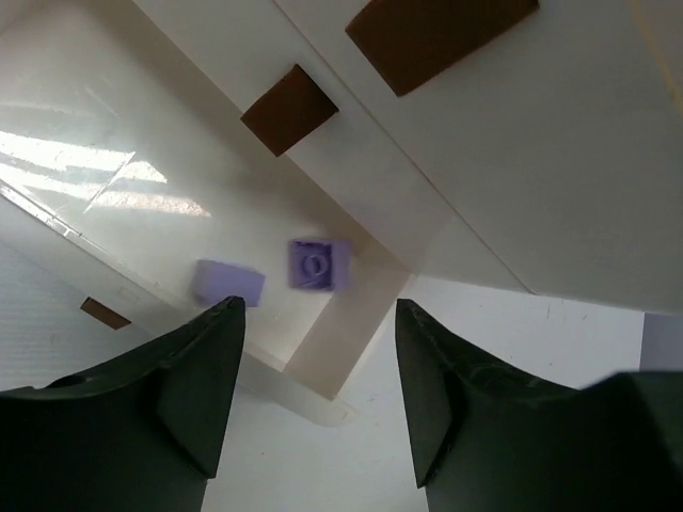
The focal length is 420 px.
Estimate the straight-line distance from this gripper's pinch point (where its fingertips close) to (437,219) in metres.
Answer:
0.062

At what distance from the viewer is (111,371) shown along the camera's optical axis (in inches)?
3.26

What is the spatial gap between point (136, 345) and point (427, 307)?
21.9 centimetres

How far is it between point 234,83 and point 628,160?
141 millimetres

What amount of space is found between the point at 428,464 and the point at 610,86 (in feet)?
0.291

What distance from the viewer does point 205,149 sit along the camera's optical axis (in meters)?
0.256

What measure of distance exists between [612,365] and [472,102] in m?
0.499

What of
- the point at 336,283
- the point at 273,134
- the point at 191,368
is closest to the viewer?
the point at 191,368

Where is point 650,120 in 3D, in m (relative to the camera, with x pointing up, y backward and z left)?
(0.028, -0.084, -0.064)

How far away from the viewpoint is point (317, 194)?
0.292 m

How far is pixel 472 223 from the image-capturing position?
158mm

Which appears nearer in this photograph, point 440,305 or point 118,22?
point 118,22

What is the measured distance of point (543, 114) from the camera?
9.7cm

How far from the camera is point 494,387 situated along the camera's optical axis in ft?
0.232

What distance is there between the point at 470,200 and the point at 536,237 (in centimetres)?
2.5

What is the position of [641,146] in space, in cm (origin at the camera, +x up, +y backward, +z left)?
(2.5, -9.0, -6.7)

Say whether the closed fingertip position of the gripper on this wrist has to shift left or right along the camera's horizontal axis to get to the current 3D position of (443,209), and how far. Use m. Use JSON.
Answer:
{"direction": "right", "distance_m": 0.048}

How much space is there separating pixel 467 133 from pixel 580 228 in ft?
0.149

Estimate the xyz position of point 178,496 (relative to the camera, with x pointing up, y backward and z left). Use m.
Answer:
(-0.051, -0.090, 0.034)

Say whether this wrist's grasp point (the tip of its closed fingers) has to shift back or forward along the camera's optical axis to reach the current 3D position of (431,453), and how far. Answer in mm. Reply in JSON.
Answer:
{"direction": "back", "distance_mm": 59}

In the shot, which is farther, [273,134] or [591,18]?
[273,134]

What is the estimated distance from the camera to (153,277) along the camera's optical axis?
24.8 centimetres

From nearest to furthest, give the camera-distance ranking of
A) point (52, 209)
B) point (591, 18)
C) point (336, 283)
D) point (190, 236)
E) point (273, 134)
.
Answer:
point (591, 18)
point (273, 134)
point (52, 209)
point (190, 236)
point (336, 283)

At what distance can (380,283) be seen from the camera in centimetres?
26.0

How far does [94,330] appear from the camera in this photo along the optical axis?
23.5 cm

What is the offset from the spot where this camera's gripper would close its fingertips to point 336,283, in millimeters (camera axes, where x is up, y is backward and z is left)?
(1, -141, -8)
